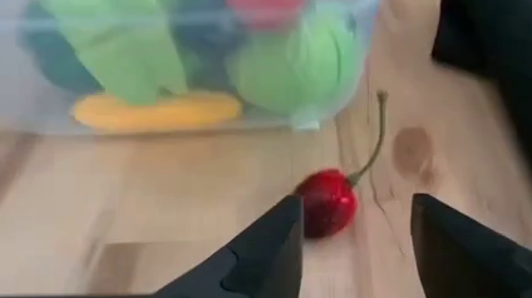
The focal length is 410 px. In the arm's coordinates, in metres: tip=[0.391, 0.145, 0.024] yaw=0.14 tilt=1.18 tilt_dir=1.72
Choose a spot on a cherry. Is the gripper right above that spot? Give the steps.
Cherry: pixel (329, 202)
Spot straight below the gripper: (359, 263)
Gap right in the image: about -0.009 m
Gap up in the image: about 0.013 m
Image right, in the arm's axes = (cos(yaw), sin(yaw)) = (cos(0.14), sin(0.14)) = (0.990, 0.140)
Image up, in the arm's axes = (-sin(yaw), cos(yaw)) = (-0.140, 0.990)
Move = gap right * image right + gap up * image up = -0.009 * (0.990, 0.140) + 0.013 * (-0.140, 0.990) = (-0.011, 0.012) m
Goal = tip + move = (0.391, 0.145) + (-0.011, 0.012) = (0.380, 0.157) m
Distance to move = sqrt((-0.011)^2 + 0.012^2) = 0.016 m
Lined up (within 0.02 m)? 0.016 < 0.02, so yes
